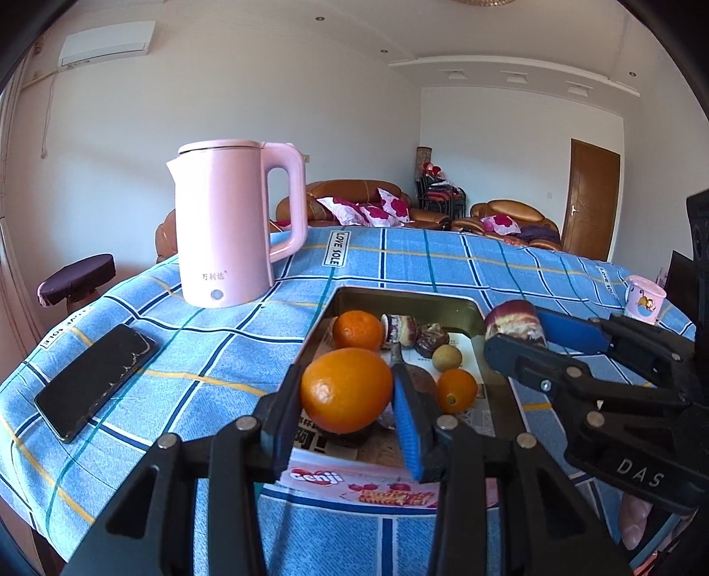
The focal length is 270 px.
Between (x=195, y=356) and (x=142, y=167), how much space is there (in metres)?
2.120

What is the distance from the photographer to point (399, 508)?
0.121 m

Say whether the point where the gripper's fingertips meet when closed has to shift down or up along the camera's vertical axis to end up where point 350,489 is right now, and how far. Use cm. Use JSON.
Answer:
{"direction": "down", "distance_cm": 6.3}

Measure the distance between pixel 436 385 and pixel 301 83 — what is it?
309.9 cm

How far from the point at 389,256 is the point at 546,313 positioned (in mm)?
329

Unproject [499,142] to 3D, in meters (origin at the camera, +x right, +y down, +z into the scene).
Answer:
(2.364, -2.497, 3.157)

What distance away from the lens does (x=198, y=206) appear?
281 mm

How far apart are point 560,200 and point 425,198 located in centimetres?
217.8

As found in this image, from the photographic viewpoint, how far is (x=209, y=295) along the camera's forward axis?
32.0 cm

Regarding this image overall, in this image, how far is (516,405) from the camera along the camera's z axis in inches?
5.34

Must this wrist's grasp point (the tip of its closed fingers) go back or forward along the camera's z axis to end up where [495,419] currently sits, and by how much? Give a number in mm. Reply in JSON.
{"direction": "forward", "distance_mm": 36}

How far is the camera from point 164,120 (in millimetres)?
1378

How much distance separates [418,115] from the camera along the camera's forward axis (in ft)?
12.224

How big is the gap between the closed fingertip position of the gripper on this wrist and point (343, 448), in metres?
0.067

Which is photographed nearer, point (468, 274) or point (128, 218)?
point (468, 274)

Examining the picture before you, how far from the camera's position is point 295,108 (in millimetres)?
2208

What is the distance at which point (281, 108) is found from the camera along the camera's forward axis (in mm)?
2106

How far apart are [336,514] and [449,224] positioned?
147.68 inches

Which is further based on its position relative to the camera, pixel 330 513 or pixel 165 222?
pixel 165 222

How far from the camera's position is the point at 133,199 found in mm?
1449

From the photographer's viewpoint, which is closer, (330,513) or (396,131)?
(330,513)

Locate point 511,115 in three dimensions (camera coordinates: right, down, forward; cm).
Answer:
(254.1, -289.9, 284.3)

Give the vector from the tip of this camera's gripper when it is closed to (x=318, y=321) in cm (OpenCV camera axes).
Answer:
(-2.3, -2.0, 8.8)

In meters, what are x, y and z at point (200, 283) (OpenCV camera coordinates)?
(-0.189, -0.026, 0.315)

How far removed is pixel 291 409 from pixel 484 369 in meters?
0.189

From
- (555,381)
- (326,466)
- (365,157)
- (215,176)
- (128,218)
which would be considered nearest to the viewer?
(555,381)

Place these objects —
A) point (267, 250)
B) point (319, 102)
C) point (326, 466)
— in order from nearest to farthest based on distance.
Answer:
1. point (326, 466)
2. point (267, 250)
3. point (319, 102)
